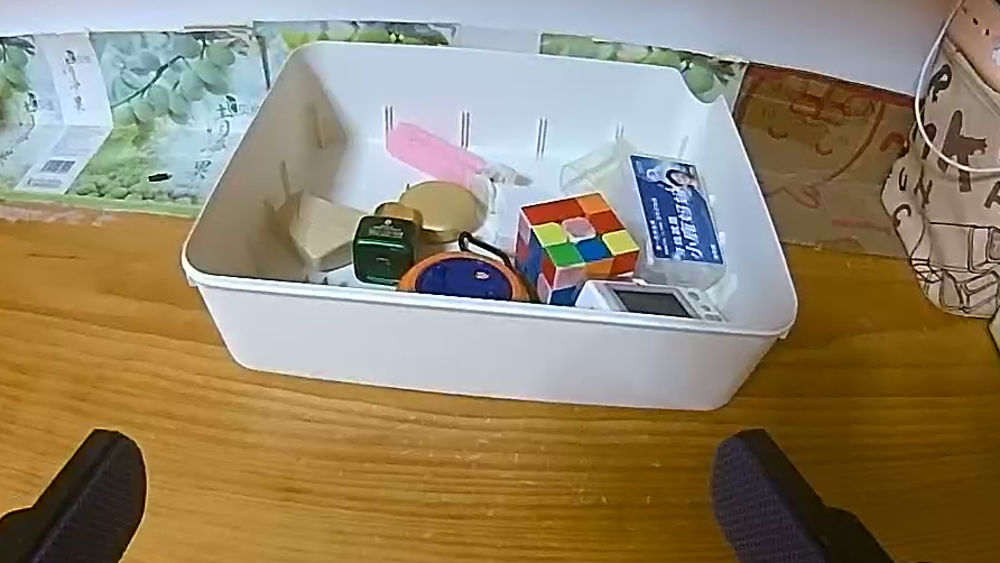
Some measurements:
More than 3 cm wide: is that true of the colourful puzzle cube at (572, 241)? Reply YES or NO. YES
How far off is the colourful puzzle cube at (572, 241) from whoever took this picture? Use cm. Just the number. 38.2
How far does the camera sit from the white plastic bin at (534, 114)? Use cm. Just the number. 50.4
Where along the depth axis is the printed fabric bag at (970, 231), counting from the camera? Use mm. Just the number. 366
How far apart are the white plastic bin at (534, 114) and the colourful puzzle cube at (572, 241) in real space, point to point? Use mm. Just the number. 155
